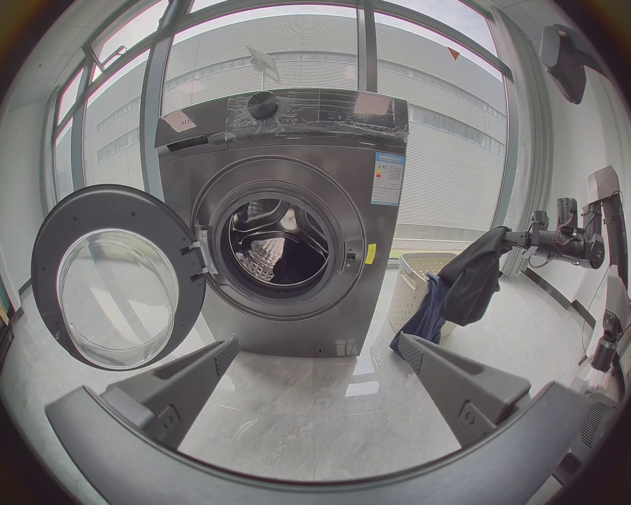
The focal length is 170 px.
> Quick one: the point at 162,241 nearer the lens than the point at 438,148?
yes
> From where the camera sits, does the point at 439,170 lie nearer than the point at 284,316?
no
> Check the photo: how much farther is the point at 298,274 than the point at 214,116?
0.374 m
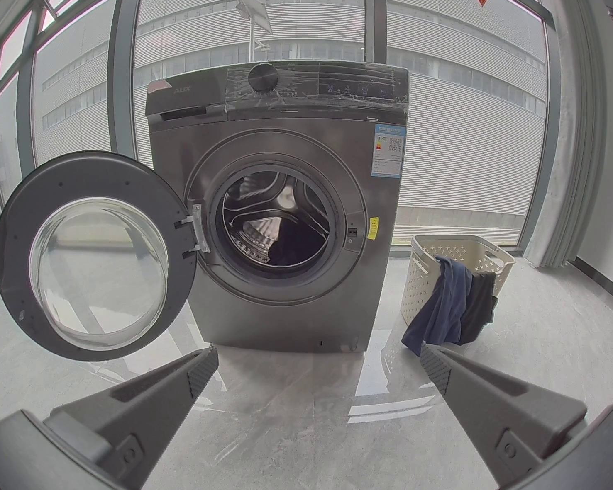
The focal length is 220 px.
> Quick one: the grey washing machine at 283,305 nearer the lens than the point at 511,210?
yes
